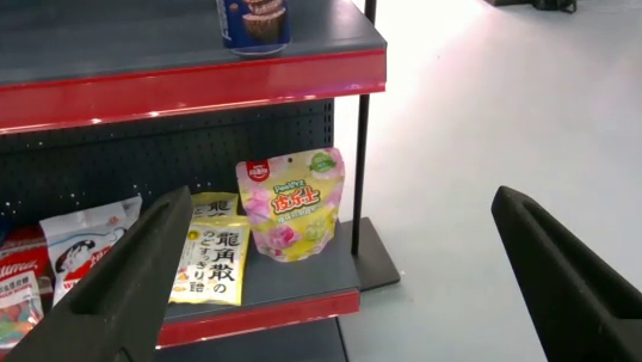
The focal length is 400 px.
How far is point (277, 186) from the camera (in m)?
0.631
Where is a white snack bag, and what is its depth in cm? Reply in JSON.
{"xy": [81, 232], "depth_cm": 71.6}
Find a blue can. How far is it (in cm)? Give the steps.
Location: (254, 18)
Opposite edges: (221, 26), (289, 26)
Size in the image = 289 − 221 = 68 px
True size ≈ 6.1 cm
Distance from the camera = focal length × true size ÷ size in the image = 400 × 6.1 ÷ 68 = 35.9 cm
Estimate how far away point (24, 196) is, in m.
0.775
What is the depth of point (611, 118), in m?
2.014
